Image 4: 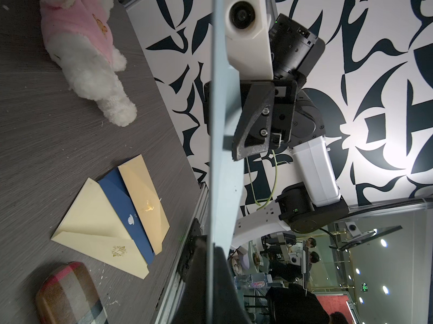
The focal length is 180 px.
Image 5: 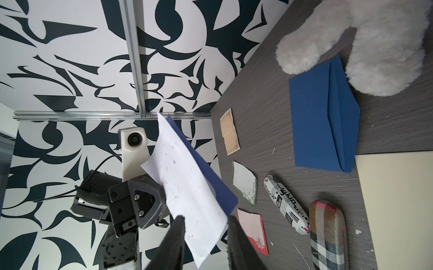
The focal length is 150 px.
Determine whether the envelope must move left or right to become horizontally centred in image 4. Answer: right
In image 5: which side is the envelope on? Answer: right
